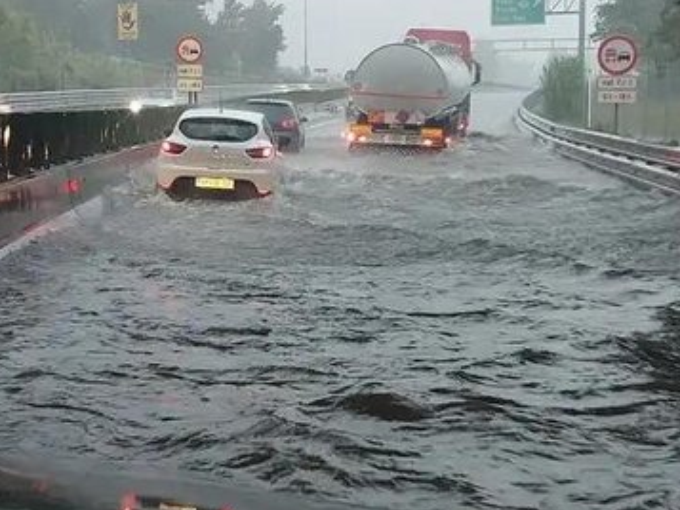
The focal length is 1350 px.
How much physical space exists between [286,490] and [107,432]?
1338mm

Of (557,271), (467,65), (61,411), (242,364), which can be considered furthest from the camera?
(467,65)

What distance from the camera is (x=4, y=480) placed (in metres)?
3.27

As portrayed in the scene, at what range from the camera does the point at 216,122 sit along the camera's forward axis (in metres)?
19.0

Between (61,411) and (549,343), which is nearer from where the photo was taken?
(61,411)

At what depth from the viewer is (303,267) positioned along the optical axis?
13104 millimetres

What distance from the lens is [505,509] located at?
18.0 ft

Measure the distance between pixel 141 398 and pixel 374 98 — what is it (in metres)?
31.9

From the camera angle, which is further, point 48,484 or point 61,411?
point 61,411

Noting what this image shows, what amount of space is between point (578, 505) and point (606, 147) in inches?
1152

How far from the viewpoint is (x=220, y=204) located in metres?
18.3

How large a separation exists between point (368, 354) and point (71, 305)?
9.32 ft

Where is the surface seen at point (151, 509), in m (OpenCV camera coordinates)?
(-0.42, 0.56, 2.97)

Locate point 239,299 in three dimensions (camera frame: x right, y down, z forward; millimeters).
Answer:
(-823, 365, 10946)

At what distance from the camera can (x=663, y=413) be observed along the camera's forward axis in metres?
7.21

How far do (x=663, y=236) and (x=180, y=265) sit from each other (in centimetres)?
641

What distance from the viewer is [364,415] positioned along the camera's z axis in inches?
278

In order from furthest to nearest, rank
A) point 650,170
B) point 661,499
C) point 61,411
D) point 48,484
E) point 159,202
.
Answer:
point 650,170 > point 159,202 > point 61,411 > point 661,499 > point 48,484

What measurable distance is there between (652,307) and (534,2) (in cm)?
4679

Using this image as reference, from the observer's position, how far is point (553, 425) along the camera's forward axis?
693 cm

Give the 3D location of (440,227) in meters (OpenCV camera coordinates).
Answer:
(1.29, -0.35, 17.25)

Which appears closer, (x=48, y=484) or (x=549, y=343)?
(x=48, y=484)

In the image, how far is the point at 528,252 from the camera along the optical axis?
48.0ft
